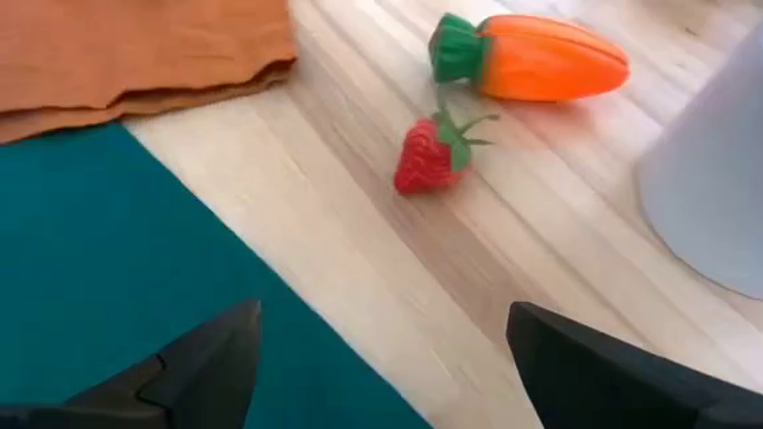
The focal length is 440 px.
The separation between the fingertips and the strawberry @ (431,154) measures 10.0 cm.
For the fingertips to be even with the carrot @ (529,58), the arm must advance 12.3 cm.
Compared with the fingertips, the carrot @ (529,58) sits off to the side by 7.8 cm right.
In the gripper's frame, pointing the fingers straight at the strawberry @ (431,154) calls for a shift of 2.9 cm right and 2.6 cm up.
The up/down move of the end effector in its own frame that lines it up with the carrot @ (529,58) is 6.6 cm up.
